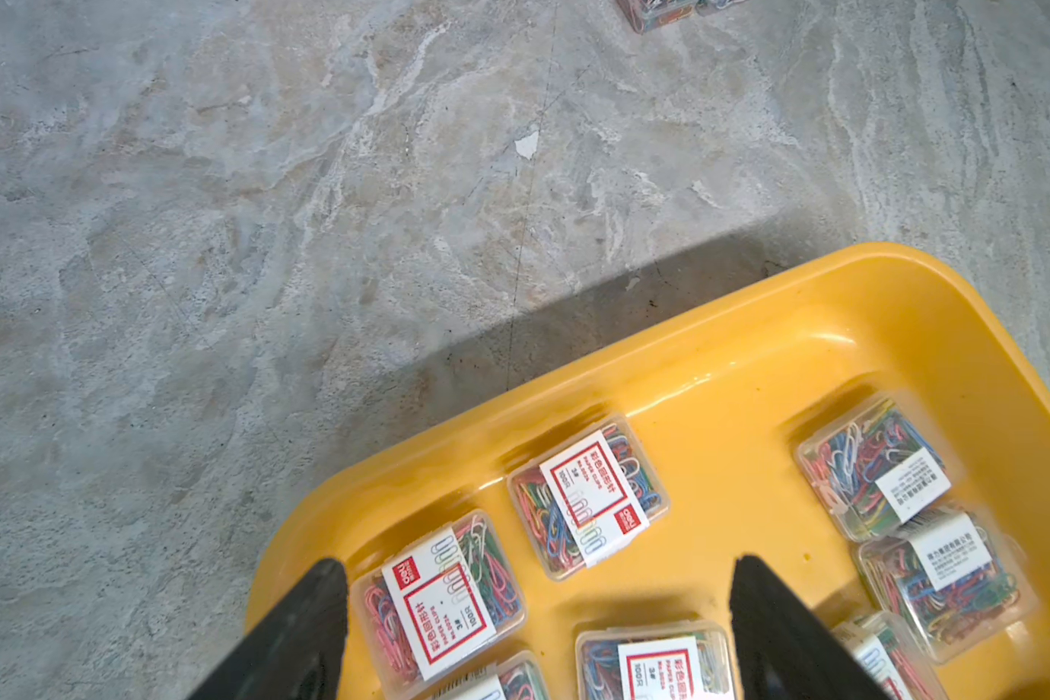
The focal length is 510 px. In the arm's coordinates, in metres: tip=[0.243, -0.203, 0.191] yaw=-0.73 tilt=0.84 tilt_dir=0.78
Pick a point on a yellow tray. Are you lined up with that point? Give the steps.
Yellow tray: at (721, 382)
Where the gripper would land, going straight down: (513, 525)
Offset right in the image ≈ 0.119 m
Offset up in the image ≈ 0.071 m
Image right, in the arm's axes = (cos(yaw), sin(yaw)) = (cos(-0.73), sin(-0.73)) = (0.745, -0.667)
Image up, in the arm's axes = (-sin(yaw), cos(yaw)) = (0.667, 0.745)
Move = offset right * image right + offset up * image up = 0.119 * (0.745, -0.667) + 0.071 * (0.667, 0.745) = (0.136, -0.026) m
Target = tip + move = (0.243, -0.203) + (0.136, -0.026) = (0.379, -0.229) m
Length of the move = sqrt(0.136^2 + (-0.026)^2) = 0.138 m
Lined up (within 0.02 m)? 0.138 >= 0.02, so no
